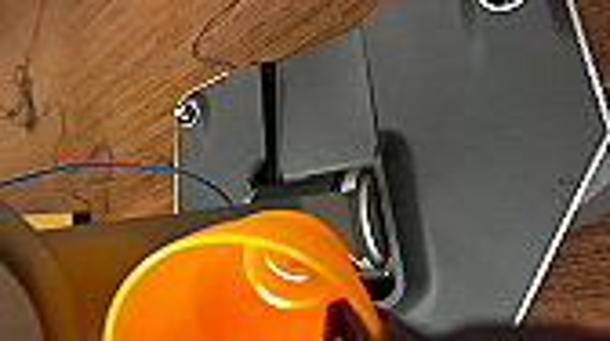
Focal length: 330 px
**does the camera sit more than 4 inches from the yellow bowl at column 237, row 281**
yes

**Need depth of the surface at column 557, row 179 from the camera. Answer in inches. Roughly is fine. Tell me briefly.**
Maybe 13 inches.

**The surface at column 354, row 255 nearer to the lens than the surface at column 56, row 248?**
no

